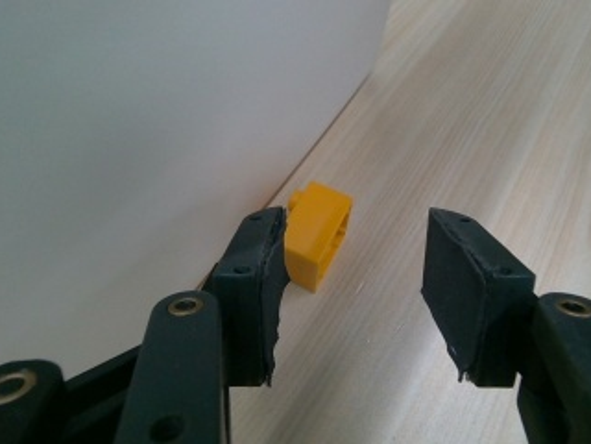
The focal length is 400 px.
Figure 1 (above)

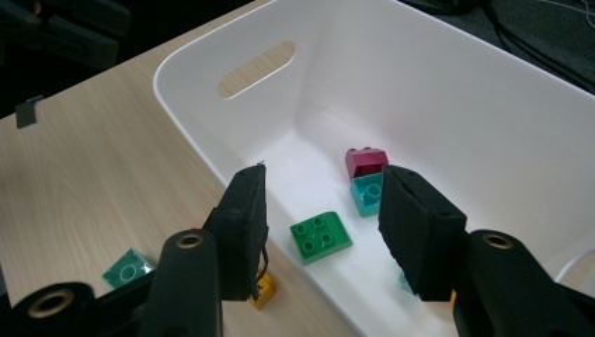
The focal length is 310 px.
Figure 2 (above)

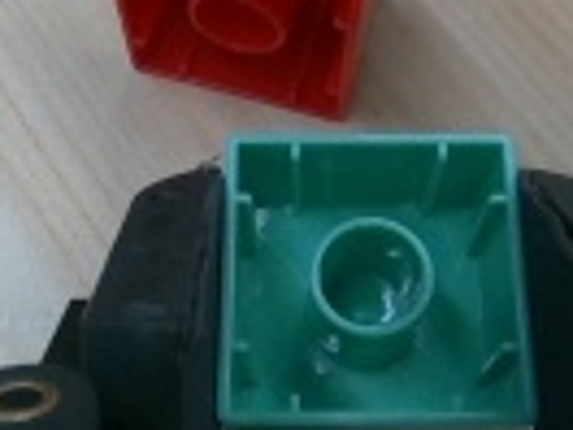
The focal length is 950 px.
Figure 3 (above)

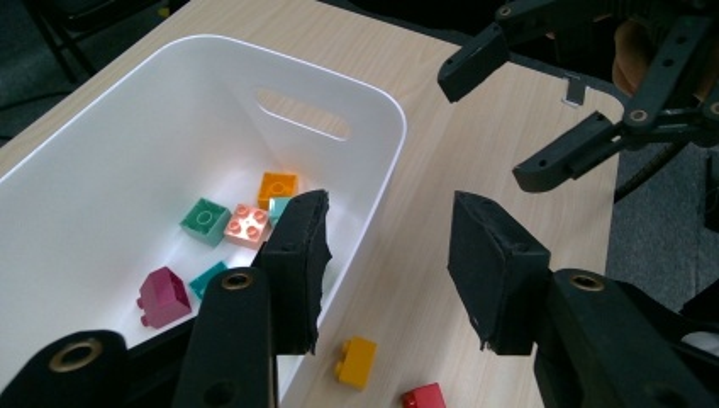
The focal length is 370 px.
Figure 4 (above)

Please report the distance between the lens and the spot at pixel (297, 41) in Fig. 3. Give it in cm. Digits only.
12.2
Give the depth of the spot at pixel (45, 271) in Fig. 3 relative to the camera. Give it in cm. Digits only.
12.4
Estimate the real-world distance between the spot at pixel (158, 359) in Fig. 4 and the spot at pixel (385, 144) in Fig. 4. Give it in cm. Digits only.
21.2
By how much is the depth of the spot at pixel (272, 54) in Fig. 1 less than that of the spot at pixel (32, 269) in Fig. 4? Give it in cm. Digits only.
11.5
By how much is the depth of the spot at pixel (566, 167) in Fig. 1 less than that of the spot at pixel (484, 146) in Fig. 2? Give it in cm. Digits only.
3.3
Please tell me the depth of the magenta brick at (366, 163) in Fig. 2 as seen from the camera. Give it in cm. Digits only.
28.2
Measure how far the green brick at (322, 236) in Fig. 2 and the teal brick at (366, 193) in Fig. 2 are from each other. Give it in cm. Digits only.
5.7
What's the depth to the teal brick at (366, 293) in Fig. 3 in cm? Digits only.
9.7
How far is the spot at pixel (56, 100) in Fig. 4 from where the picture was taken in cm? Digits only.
125.3
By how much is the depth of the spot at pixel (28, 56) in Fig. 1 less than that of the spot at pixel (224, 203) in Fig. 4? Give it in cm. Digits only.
29.8
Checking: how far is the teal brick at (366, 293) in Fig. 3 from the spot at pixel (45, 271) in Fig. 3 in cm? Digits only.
4.8
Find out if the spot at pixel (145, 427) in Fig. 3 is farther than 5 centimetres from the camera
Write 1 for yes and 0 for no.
1
